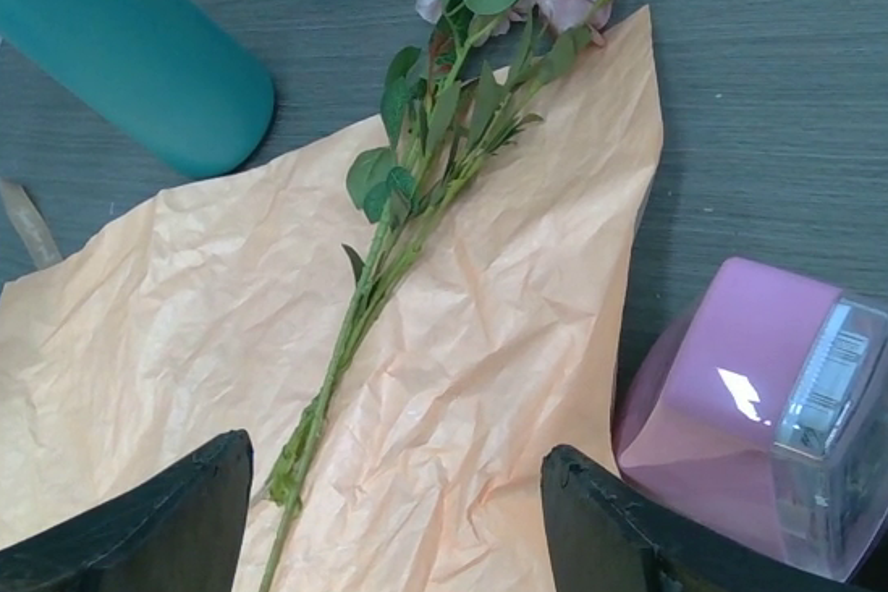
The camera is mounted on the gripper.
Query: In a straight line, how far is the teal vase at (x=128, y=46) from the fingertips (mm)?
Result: 361 millimeters
